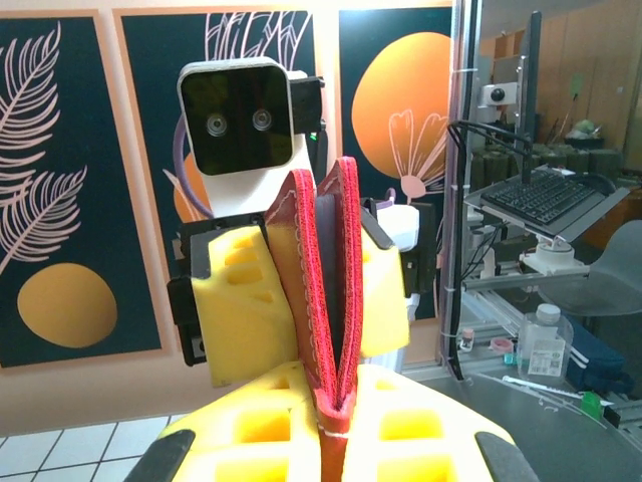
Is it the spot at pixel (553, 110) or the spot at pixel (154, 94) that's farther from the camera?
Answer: the spot at pixel (553, 110)
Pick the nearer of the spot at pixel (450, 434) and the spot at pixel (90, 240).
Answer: the spot at pixel (450, 434)
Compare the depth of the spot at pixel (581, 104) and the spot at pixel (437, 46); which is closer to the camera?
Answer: the spot at pixel (437, 46)
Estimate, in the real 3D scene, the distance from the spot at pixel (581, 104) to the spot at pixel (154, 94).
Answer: 3904 mm
